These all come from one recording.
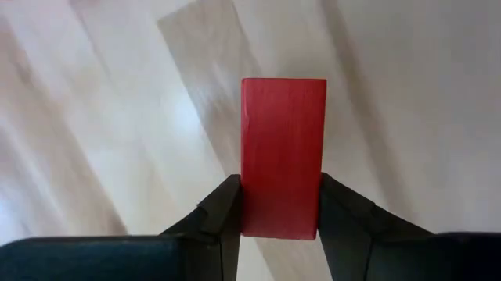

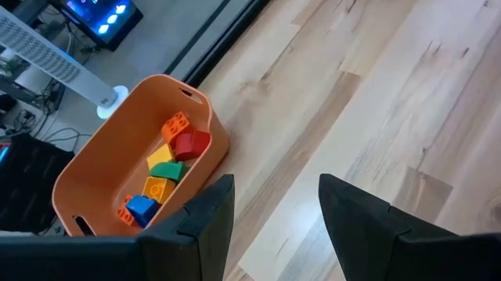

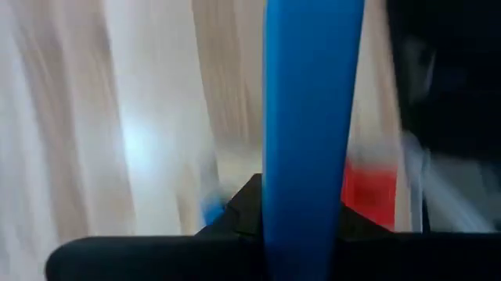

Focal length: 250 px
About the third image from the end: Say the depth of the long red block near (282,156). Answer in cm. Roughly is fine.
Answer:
9
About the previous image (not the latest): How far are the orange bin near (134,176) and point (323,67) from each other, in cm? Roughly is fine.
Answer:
32
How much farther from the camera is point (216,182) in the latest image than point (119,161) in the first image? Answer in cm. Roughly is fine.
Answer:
11
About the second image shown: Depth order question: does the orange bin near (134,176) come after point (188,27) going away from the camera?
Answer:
No.
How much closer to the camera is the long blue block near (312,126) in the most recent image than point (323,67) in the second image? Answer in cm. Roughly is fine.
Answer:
30
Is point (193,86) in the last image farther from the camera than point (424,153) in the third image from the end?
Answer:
Yes.
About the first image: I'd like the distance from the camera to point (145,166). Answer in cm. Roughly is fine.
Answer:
17
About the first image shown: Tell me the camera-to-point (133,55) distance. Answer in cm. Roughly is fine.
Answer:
15
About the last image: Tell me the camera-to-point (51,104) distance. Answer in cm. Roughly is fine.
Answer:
25
